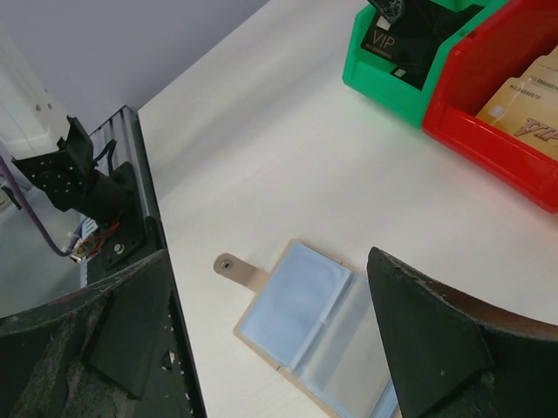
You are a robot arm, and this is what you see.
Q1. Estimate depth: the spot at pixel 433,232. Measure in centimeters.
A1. 27.1 cm

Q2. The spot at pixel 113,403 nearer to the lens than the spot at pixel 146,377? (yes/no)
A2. yes

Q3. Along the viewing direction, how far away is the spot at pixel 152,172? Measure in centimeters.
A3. 52.9 cm

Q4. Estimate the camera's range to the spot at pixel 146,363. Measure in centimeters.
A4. 11.8 cm

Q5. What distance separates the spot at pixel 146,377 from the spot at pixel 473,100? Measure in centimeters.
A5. 30.6 cm

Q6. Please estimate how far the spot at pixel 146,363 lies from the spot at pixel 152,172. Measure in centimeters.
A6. 45.2 cm

